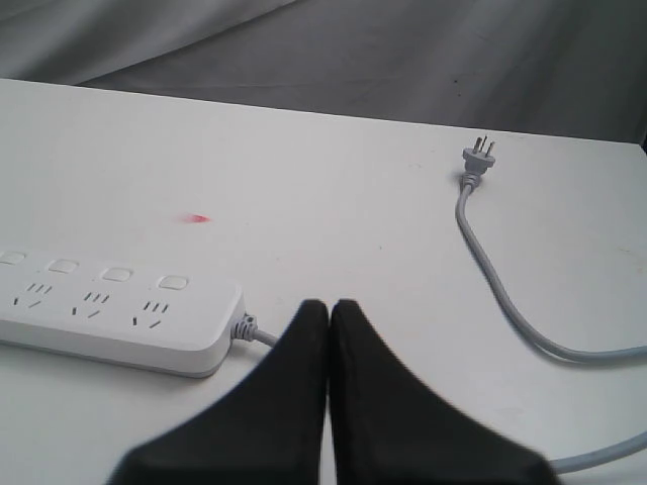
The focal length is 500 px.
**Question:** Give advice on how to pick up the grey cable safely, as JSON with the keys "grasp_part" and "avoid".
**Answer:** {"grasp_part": "the rigid plug body at the end of the cable", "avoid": "squeezing or bending the metal prongs"}

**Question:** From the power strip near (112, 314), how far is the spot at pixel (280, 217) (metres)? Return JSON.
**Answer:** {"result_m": 0.192}

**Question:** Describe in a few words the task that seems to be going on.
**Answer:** Handling a power strip and its cord

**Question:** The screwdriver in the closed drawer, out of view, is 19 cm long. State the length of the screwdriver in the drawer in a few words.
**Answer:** 19 cm

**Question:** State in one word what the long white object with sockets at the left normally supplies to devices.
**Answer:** Electricity

